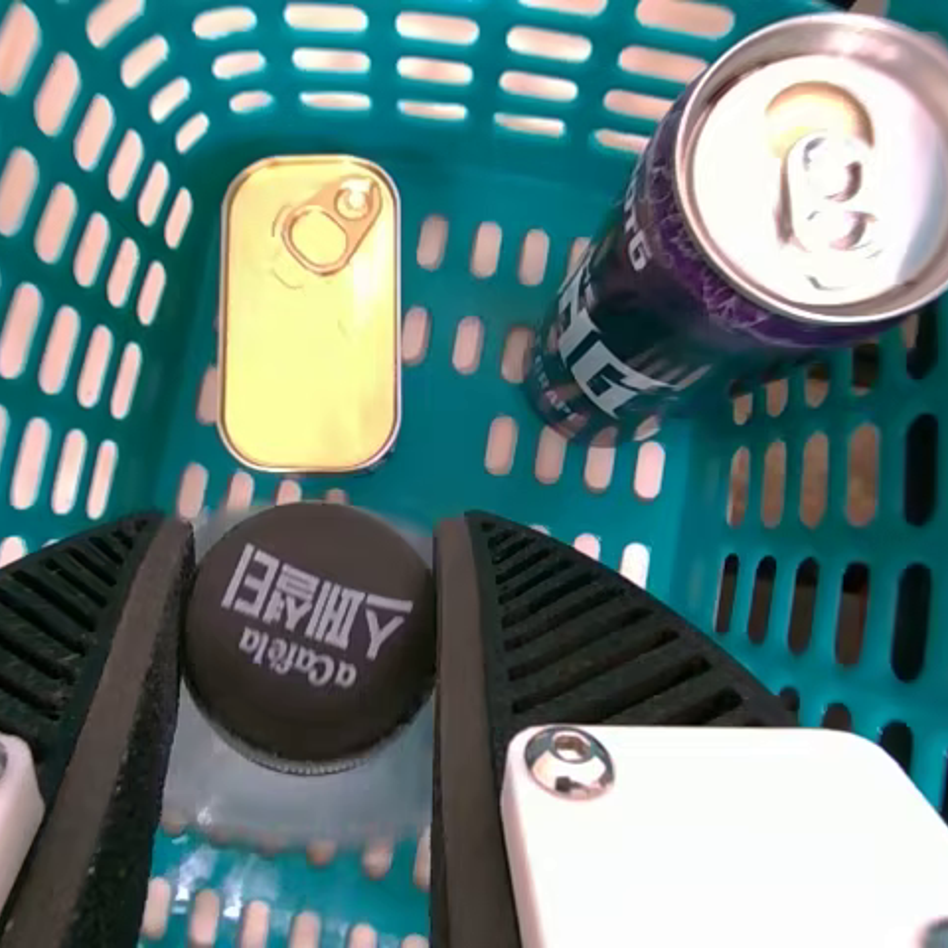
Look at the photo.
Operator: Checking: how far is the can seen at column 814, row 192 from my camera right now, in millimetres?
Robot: around 132 millimetres
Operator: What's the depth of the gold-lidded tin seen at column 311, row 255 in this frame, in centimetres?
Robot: around 24 centimetres
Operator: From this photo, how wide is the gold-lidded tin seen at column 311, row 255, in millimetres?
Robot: around 55 millimetres
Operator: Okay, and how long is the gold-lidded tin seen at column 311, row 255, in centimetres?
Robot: around 10 centimetres
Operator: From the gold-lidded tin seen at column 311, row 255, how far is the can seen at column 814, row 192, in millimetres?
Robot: around 145 millimetres
